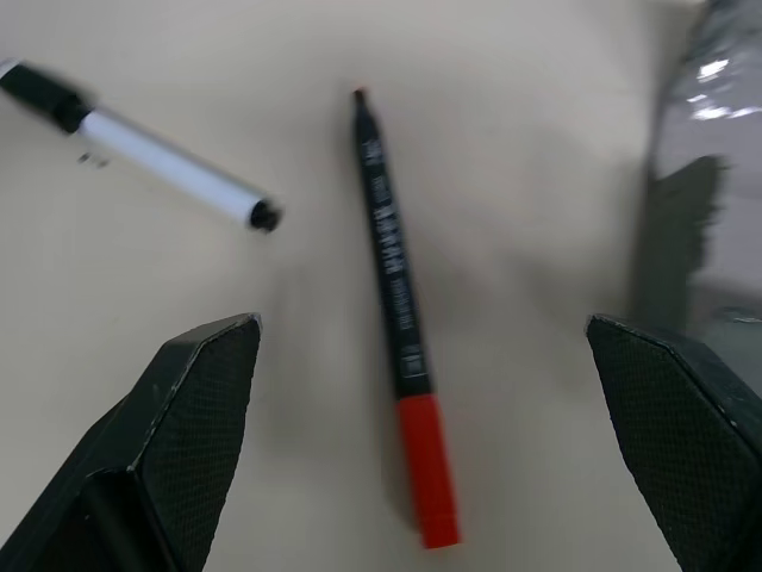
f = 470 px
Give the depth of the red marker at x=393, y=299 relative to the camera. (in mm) 126
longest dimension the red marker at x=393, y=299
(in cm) 13.2
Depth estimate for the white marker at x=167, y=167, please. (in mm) 147
